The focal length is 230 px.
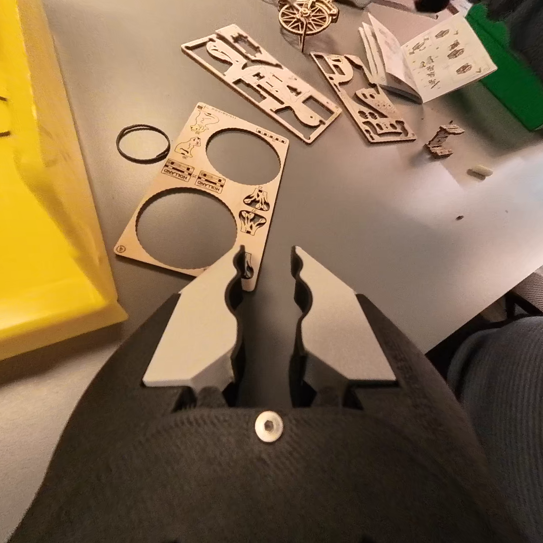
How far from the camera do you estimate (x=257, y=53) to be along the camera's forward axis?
0.273 m

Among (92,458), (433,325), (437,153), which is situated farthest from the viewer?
(437,153)

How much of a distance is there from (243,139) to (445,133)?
10.77 inches

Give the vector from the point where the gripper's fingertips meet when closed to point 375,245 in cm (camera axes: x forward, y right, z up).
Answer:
(5.7, 9.5, 0.9)

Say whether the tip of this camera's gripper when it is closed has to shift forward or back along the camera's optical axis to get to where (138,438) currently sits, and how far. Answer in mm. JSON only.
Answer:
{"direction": "back", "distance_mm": 104}

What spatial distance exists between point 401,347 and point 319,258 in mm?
118

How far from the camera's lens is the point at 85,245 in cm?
6.4

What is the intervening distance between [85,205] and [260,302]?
0.352ft

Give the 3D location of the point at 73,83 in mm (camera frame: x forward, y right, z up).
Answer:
(181, -157, 149)

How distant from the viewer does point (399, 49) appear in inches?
15.44

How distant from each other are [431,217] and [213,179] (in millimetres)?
234

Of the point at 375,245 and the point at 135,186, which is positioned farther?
the point at 375,245

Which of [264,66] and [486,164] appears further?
[486,164]

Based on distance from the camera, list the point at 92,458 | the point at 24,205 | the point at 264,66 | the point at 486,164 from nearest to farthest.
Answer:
the point at 92,458 < the point at 24,205 < the point at 264,66 < the point at 486,164

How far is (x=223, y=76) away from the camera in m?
0.234

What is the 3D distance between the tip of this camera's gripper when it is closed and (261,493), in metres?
0.124

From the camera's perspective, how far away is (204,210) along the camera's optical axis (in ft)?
0.565

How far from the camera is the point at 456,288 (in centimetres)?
21.9

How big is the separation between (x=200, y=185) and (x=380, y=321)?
15.9 cm

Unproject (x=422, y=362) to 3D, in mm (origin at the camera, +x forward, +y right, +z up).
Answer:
(68, 45, -27)

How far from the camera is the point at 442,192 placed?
276mm

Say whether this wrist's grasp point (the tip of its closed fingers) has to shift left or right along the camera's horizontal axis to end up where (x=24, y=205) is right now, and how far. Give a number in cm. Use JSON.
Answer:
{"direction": "left", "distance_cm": 14.6}

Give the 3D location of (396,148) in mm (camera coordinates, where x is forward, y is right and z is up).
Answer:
(284, 156, 153)

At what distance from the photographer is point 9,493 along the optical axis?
9.4cm

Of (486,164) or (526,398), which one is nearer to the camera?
(526,398)

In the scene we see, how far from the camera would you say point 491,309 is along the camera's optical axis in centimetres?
34.9

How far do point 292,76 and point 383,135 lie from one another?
133 millimetres
